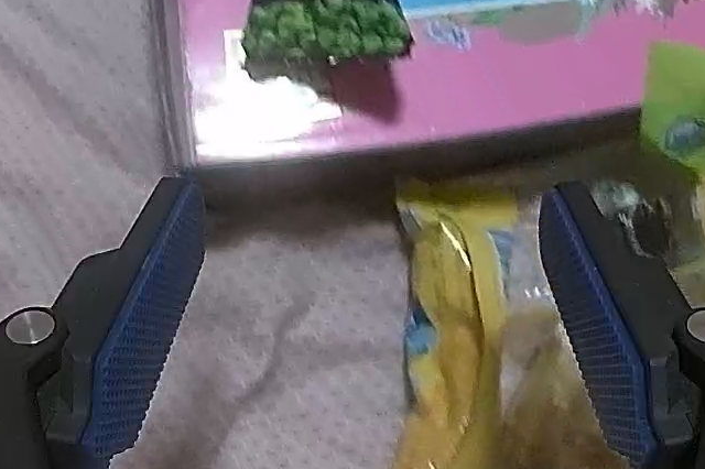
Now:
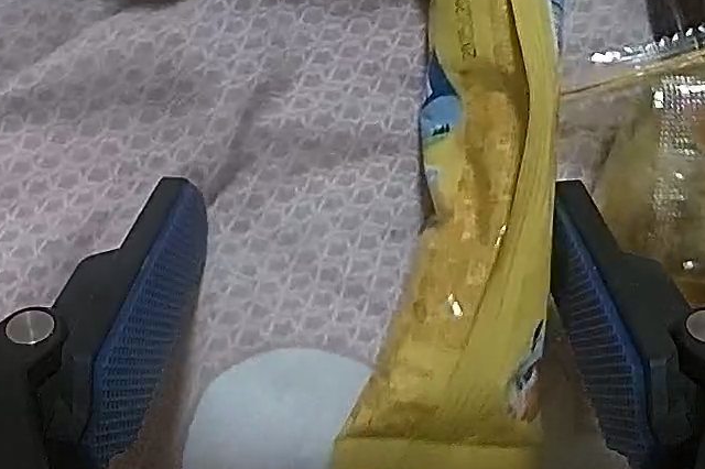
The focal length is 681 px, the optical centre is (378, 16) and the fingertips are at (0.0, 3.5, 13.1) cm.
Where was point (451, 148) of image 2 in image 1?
[429, 364]
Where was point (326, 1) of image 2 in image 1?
[335, 250]
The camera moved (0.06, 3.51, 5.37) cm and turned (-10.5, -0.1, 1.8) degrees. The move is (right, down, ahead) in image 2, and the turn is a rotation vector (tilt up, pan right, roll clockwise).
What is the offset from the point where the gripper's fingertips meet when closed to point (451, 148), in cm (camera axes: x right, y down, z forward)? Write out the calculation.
Match in image 1: (429, 364)
Lens distortion: too large to triangulate
Depth by eye: about 11.6 cm
Right of the camera = (x - centre x) * depth / focal length = (451 - 378) * 11.6 / 681 = 1.2 cm
Down from the camera = (y - centre y) * depth / focal length = (148 - 16) * 11.6 / 681 = 2.2 cm
From the fingertips = (right, down, depth) - fingertips = (1.2, 2.2, 11.6) - (0.0, 3.5, 13.1) = (1.2, -1.3, -1.5) cm
Between the fingers? maybe
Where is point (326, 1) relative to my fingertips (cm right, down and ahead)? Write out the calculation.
Match in image 1: (335, 250)
Lens distortion: too large to triangulate
Depth by eye: about 13.8 cm
Right of the camera = (x - centre x) * depth / focal length = (326 - 378) * 13.8 / 681 = -1.1 cm
Down from the camera = (y - centre y) * depth / focal length = (1 - 16) * 13.8 / 681 = -0.3 cm
From the fingertips = (right, down, depth) - fingertips = (-1.1, -0.3, 13.8) - (0.0, 3.5, 13.1) = (-1.1, -3.8, 0.7) cm
Between the fingers? no
